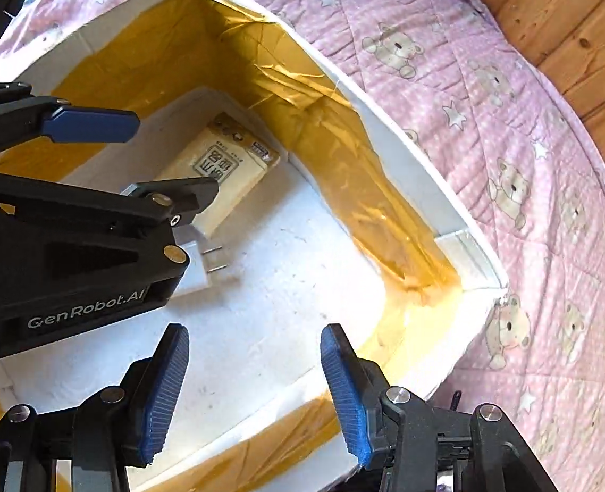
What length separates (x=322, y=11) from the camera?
27.4cm

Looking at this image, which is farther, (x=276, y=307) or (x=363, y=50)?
(x=363, y=50)

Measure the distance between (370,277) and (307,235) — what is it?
0.06 meters

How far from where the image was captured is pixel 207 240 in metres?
0.22

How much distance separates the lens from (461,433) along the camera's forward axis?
6.9cm

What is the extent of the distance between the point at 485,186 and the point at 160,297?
0.914 feet

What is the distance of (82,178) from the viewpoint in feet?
0.69

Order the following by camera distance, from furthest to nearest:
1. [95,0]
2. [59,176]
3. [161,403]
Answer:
[95,0], [59,176], [161,403]

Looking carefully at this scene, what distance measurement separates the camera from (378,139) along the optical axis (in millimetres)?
143

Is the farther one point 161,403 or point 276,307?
point 276,307

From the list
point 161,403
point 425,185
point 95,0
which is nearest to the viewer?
point 161,403

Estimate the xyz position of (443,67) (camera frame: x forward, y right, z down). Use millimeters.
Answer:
(284, 154, -182)

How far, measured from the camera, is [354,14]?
0.28 metres

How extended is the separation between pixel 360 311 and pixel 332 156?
112 mm

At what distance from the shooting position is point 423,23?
29.4cm

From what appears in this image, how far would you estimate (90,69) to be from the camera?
15.3cm

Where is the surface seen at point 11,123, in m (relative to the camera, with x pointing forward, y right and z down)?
(0.091, -0.121, -0.054)

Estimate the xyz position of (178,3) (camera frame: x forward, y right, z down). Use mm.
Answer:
(152, -70, -152)

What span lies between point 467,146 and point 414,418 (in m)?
0.27

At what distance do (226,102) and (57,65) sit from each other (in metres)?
0.13

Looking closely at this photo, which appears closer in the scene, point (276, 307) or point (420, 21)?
point (276, 307)

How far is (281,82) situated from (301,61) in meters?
0.03

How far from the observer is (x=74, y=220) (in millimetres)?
90
